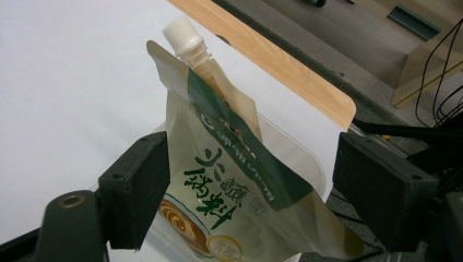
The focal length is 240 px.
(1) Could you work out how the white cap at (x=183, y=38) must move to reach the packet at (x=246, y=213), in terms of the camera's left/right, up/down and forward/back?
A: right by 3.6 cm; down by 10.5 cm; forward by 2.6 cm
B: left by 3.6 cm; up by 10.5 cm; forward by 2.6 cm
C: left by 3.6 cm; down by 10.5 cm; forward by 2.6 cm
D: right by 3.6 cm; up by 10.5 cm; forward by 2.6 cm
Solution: A
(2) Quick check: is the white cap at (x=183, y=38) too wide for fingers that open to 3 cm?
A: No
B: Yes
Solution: A
